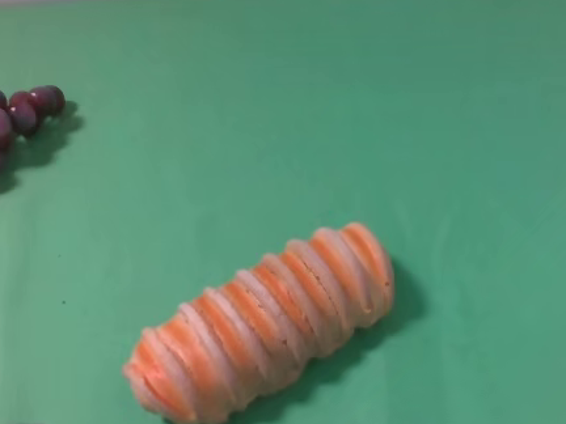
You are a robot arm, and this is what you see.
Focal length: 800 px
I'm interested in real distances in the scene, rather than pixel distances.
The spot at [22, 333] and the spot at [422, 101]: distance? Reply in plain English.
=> As the crow flies, the spot at [22, 333] to the spot at [422, 101] is 11.7 inches.
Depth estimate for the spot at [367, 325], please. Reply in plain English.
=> The spot at [367, 325] appears at a camera distance of 16.2 inches.
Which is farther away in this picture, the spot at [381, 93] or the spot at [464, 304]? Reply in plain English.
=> Between the spot at [381, 93] and the spot at [464, 304], the more distant from the lens is the spot at [381, 93].
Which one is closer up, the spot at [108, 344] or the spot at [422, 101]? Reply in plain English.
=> From the camera's viewpoint, the closer of the spot at [108, 344] and the spot at [422, 101] is the spot at [108, 344].
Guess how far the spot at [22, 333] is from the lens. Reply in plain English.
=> Measured from the camera, the spot at [22, 333] is 17.7 inches away.
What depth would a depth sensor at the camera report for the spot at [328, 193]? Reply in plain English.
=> Seen from the camera, the spot at [328, 193] lies at a depth of 19.7 inches.
